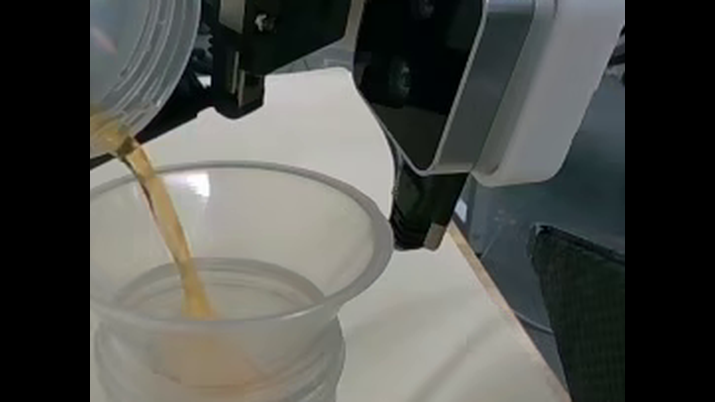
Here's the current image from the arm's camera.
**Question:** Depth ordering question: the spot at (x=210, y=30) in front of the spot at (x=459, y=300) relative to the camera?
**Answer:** yes

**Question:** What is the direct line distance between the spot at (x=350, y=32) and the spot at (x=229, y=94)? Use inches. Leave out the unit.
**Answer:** 1.0

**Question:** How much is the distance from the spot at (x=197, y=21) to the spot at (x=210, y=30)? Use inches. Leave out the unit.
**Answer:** 0.5

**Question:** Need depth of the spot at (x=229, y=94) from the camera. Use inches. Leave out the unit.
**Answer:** 5.8

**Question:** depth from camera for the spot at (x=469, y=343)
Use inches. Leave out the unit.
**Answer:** 14.1

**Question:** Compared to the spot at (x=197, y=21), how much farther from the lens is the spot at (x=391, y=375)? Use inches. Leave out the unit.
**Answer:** 7.8

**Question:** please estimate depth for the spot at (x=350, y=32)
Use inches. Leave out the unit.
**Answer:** 5.9

